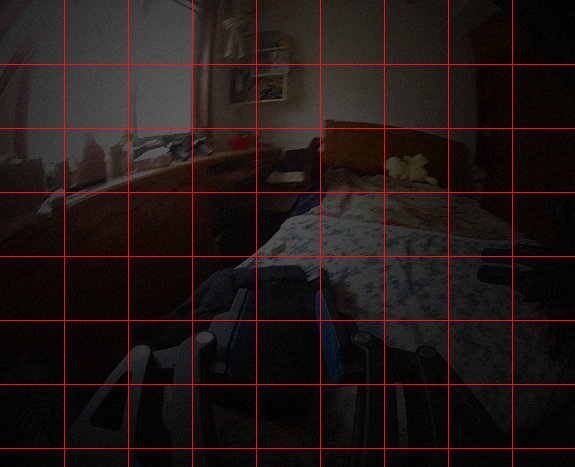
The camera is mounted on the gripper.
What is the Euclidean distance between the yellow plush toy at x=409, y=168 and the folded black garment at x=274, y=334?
About 1.85 metres.

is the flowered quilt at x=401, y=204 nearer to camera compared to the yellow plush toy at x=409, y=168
Yes.

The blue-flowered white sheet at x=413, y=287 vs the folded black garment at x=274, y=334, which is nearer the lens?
The folded black garment.

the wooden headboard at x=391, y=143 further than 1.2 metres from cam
Yes.

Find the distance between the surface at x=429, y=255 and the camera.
About 0.65 metres.

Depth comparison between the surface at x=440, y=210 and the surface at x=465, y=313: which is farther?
The surface at x=440, y=210.

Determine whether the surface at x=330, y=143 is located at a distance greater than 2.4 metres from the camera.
No.

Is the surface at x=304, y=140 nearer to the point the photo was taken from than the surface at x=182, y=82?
No.

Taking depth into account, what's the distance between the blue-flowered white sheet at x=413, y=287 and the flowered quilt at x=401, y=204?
About 0.88 metres.

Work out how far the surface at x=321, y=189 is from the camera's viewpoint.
About 1.34 metres.

